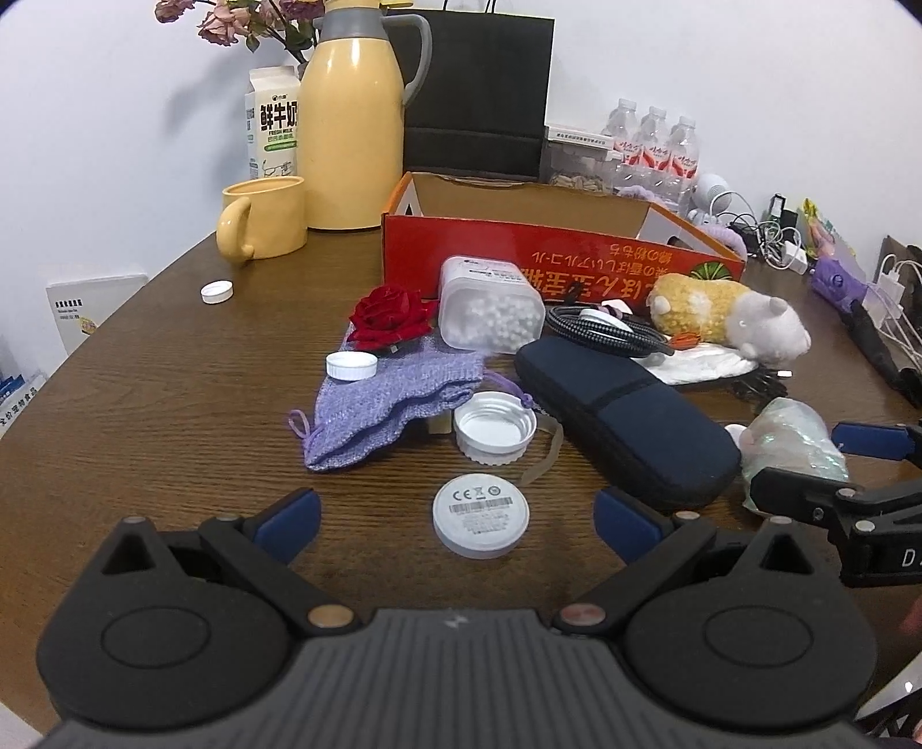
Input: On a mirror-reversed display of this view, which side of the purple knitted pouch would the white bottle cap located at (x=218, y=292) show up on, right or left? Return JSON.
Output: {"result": "right"}
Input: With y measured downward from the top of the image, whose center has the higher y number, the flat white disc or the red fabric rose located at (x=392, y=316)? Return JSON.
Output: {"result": "the flat white disc"}
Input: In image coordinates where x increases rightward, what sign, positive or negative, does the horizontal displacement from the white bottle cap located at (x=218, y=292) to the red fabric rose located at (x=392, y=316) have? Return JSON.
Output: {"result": "positive"}
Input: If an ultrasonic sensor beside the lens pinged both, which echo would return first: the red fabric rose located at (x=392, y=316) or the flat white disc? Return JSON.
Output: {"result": "the flat white disc"}
